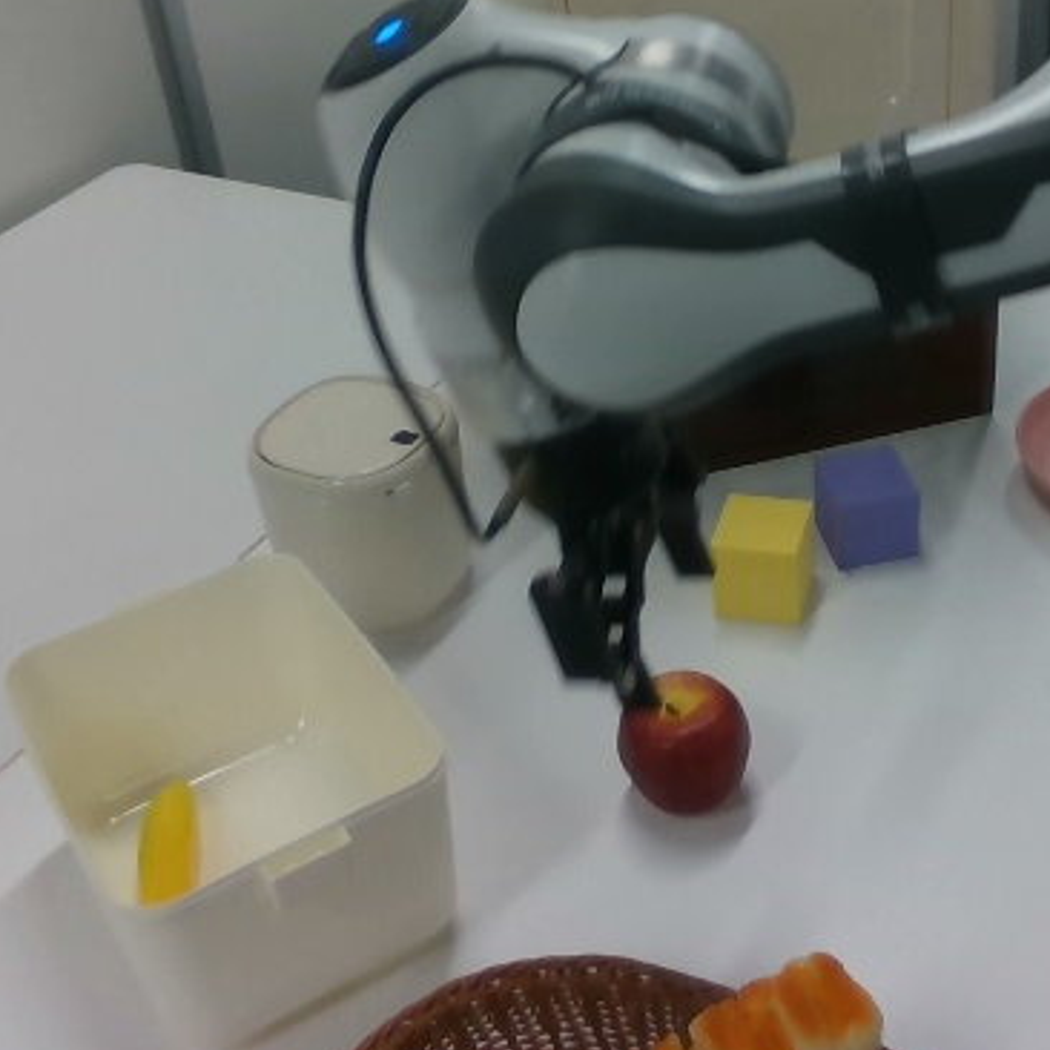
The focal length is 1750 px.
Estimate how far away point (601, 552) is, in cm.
78.2
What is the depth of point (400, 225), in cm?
68.1
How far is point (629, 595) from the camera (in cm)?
79.7
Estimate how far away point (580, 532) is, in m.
0.778
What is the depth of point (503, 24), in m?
0.656
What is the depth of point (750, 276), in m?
0.574
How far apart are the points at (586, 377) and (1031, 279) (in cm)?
15.1
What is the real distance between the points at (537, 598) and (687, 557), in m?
0.141
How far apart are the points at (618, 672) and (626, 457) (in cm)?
10.0
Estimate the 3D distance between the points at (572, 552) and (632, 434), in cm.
6.4
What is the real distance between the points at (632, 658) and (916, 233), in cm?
30.8
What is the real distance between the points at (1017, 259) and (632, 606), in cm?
29.6
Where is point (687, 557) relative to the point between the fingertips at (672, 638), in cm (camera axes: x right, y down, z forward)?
0.8, -3.7, 2.3
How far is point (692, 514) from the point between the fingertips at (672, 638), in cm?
6.2
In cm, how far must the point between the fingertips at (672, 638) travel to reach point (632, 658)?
6.9
